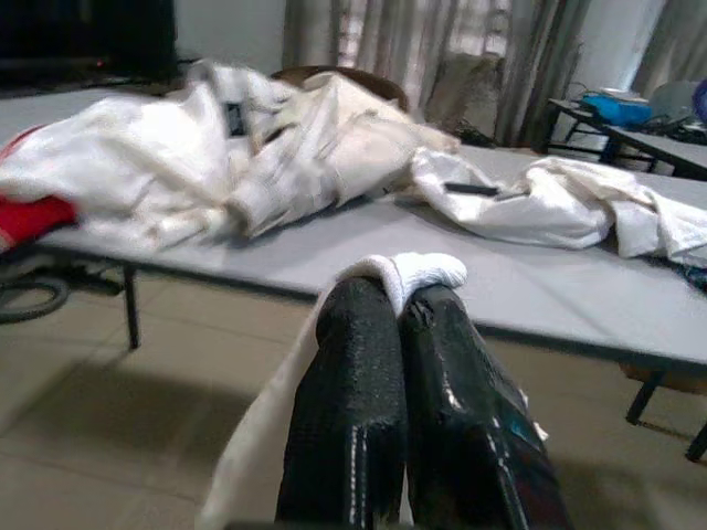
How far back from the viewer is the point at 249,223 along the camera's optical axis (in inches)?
14.73

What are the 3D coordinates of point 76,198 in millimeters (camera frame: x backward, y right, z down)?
(-375, -238, -60)

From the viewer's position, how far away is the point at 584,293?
40.2 cm

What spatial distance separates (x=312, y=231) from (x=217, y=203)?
0.094 metres

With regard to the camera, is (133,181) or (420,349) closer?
(420,349)

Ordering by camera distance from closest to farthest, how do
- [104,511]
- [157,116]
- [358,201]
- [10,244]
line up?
1. [10,244]
2. [157,116]
3. [358,201]
4. [104,511]

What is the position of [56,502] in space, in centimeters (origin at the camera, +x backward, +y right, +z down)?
(-88.7, -59.9, 46.3)

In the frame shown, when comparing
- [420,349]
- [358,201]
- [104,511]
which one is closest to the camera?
[420,349]

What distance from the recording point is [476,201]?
49.1 cm

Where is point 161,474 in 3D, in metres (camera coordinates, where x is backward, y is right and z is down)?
(-0.974, -0.430, 0.447)

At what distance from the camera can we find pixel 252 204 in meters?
0.363

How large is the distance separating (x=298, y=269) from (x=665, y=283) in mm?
360

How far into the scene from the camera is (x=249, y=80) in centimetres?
50.8

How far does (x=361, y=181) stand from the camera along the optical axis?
481 mm

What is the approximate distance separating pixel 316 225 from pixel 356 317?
0.398m

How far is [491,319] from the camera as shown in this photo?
34.4cm

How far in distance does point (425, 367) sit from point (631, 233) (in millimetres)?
504

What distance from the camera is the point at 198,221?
404 mm

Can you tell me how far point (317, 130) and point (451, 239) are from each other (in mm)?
175

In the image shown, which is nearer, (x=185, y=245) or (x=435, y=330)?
(x=435, y=330)

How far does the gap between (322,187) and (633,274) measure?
0.325 m

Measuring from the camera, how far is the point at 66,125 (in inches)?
15.14

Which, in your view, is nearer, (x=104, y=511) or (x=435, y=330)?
(x=435, y=330)
